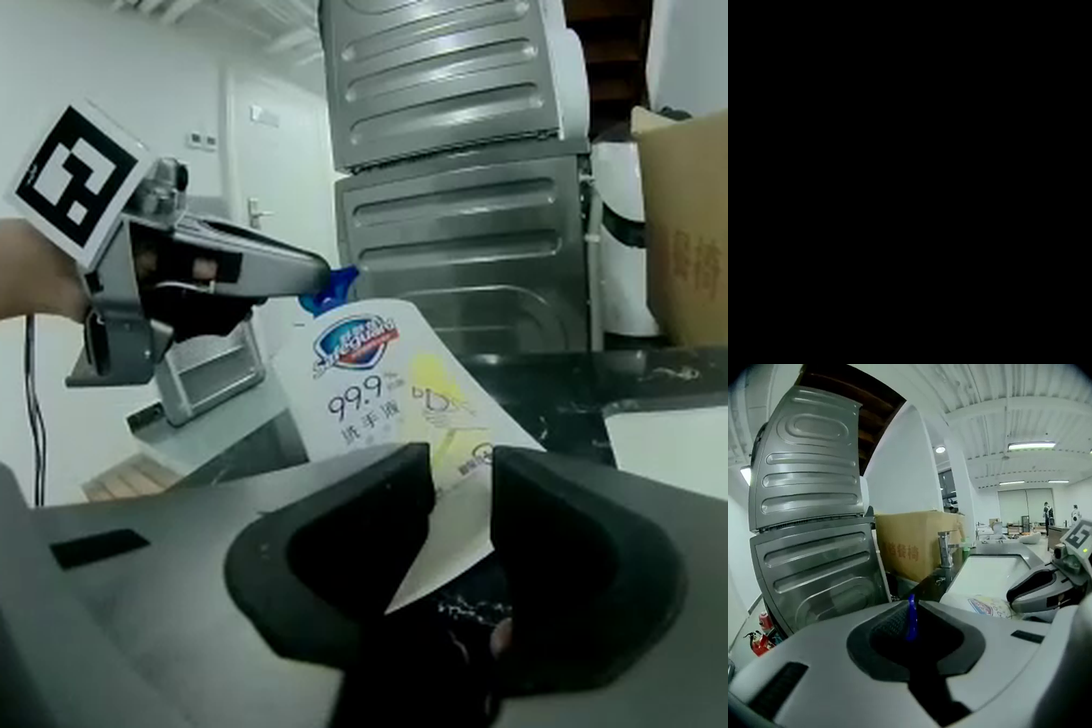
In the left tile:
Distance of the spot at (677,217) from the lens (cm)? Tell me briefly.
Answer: The range from the camera to the spot at (677,217) is 35.2 cm.
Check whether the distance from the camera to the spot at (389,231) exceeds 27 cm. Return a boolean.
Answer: true
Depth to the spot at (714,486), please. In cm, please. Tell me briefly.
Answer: The range from the camera to the spot at (714,486) is 12.8 cm.
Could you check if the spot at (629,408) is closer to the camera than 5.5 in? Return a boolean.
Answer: false
